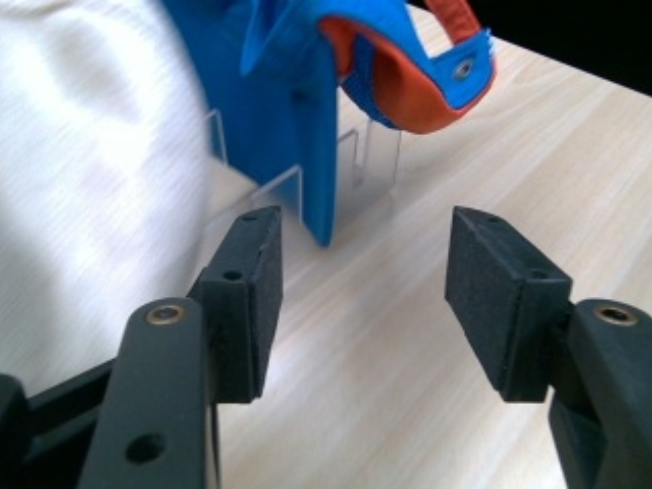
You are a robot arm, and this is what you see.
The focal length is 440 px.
lens-to-point x=565, y=184 distance (cm) = 29
estimated depth of point x=487, y=198 (cm) = 29
point x=467, y=62 range from camera (cm) = 18
